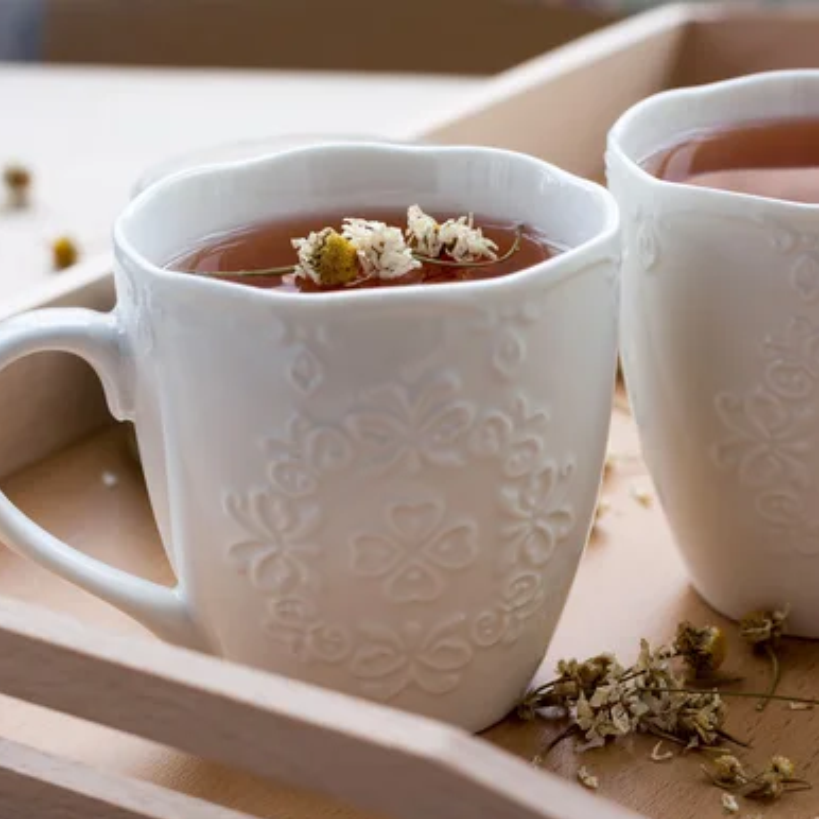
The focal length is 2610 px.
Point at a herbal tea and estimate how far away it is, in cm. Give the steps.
Location: (366, 253)
Edge pixels: (170, 266), (552, 245)
Apparent size = sqrt((552 - 170)**2 + (266 - 245)**2) = 383 px
True size ~ 7.1 cm
Distance from the camera = focal length * true size / apparent size = 2610 * 7.1 / 383 = 48.4 cm
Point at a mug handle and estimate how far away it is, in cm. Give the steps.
Location: (7, 516)
Edge pixels: (3, 325), (164, 639)
Apparent size = sqrt((164 - 3)**2 + (639 - 325)**2) = 353 px
True size ~ 6.4 cm
Distance from the camera = focal length * true size / apparent size = 2610 * 6.4 / 353 = 47.3 cm
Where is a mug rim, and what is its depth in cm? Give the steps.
Location: (389, 293)
Edge pixels: (113, 230), (618, 225)
Apparent size = sqrt((618 - 113)**2 + (230 - 225)**2) = 505 px
True size ~ 8.8 cm
Distance from the camera = focal length * true size / apparent size = 2610 * 8.8 / 505 = 45.5 cm
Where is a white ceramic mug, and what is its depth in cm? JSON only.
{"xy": [344, 431], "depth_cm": 44.6}
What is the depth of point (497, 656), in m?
0.48
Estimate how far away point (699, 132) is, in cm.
54.0
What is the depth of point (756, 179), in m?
0.52
